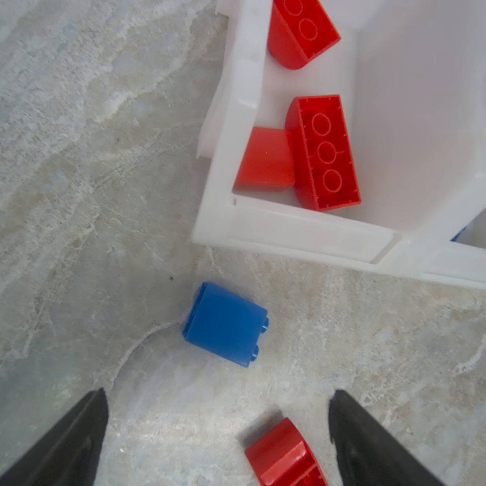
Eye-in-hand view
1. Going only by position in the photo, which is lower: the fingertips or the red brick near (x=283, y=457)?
The red brick near (x=283, y=457)
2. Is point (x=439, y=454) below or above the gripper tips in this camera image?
Below
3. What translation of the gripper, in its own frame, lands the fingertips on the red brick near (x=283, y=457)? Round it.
Right by 3 cm, down by 7 cm, forward by 2 cm
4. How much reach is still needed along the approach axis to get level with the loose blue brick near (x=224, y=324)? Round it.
5 cm
